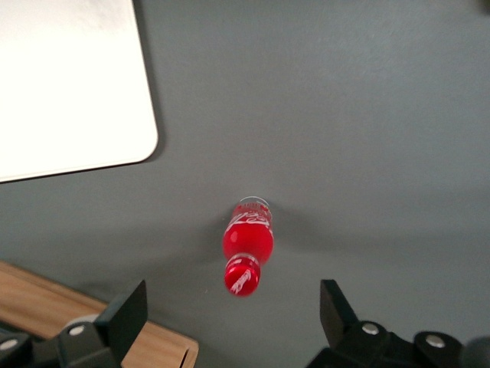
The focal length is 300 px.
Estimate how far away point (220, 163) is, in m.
0.394
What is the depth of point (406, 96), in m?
0.372
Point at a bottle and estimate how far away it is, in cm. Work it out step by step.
Pixel: (247, 238)
Edges: (223, 246), (272, 246)
Span in pixels = 272 - 223 = 49 px
True span ≈ 4.8 cm
Distance from the camera = focal length × true span / span in pixels = 300 × 4.8 / 49 = 29.4 cm
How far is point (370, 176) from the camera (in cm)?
39.0
